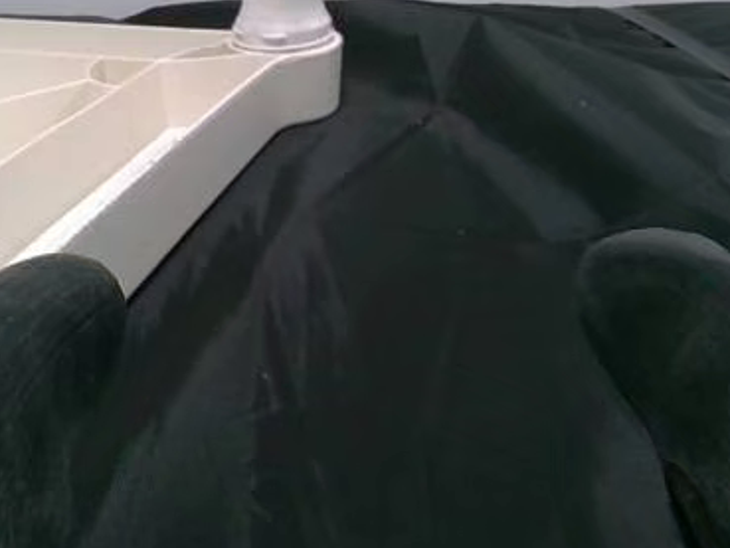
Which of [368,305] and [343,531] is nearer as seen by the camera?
[343,531]

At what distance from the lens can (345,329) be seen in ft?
0.71

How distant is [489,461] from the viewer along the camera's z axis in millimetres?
175

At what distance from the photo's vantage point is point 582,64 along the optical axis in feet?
1.28

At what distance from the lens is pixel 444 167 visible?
0.31 metres

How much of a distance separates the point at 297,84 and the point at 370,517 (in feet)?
0.75

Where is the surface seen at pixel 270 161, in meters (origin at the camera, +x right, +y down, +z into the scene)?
(-0.039, -0.046, 0.320)

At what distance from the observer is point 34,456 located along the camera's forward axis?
7.0 cm

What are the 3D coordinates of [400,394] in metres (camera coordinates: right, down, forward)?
(0.008, 0.028, 0.194)

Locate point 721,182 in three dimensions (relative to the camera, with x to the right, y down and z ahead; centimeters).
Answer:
(12.2, -3.2, 28.6)

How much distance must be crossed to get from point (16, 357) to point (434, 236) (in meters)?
0.20

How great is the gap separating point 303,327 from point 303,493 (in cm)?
5.9

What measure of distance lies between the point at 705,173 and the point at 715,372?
0.24m

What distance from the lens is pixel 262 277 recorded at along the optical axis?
243 millimetres

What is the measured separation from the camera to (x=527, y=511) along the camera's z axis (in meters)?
0.16

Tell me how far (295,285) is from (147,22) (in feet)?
1.04

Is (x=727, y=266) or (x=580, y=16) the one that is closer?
(x=727, y=266)

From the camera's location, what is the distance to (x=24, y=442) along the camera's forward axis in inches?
2.70

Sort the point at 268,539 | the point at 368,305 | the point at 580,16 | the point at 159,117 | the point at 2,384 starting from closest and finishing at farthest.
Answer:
the point at 2,384 → the point at 268,539 → the point at 368,305 → the point at 159,117 → the point at 580,16

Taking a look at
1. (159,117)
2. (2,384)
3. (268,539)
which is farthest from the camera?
(159,117)

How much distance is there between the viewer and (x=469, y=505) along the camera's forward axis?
0.17 metres

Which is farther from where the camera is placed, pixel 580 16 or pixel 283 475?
pixel 580 16

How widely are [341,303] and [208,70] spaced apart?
0.499 ft
